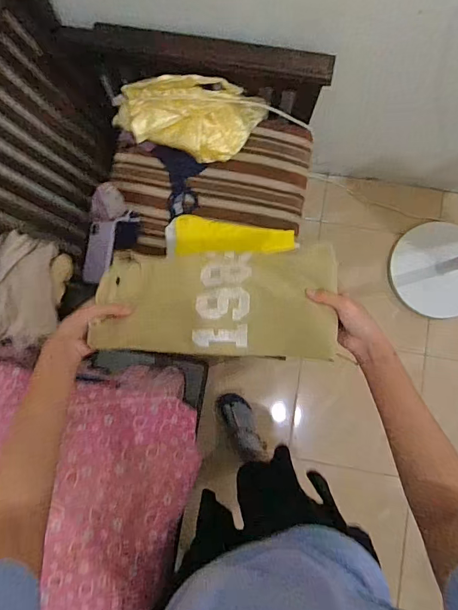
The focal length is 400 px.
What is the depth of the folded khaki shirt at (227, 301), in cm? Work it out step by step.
Opposite edges: (90, 326), (338, 326)
True size across the line of sight ≈ 35.5 cm
Size in pixels = 338 − 90 = 248 px
Depth = focal length × true size ÷ size in pixels = 400 × 35.5 ÷ 248 = 57.3 cm
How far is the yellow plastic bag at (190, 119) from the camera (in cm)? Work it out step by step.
Opposite edges: (120, 89), (252, 131)
True size across the line of sight ≈ 32.9 cm
Size in pixels = √((252 − 120)² + (131 − 89)²) = 139 px
Depth = focal length × true size ÷ size in pixels = 400 × 32.9 ÷ 139 = 94.7 cm
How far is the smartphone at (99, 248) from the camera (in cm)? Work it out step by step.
Opposite edges: (105, 221), (93, 284)
True size across the line of sight ≈ 15.8 cm
Size in pixels = √((105 − 93)² + (284 − 221)²) = 64 px
Depth = focal length × true size ÷ size in pixels = 400 × 15.8 ÷ 64 = 98.8 cm
